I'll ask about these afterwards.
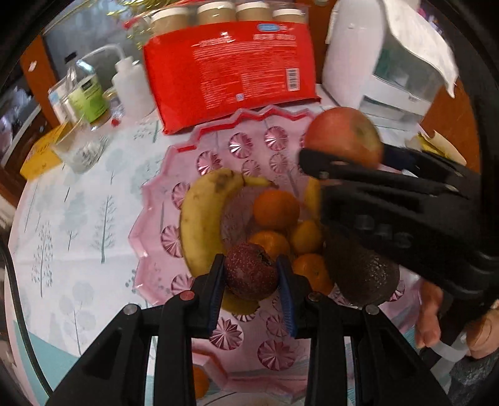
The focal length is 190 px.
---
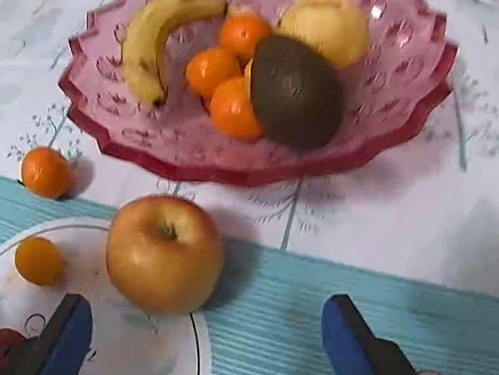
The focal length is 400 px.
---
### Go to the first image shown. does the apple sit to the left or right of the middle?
right

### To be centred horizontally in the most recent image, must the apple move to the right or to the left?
right

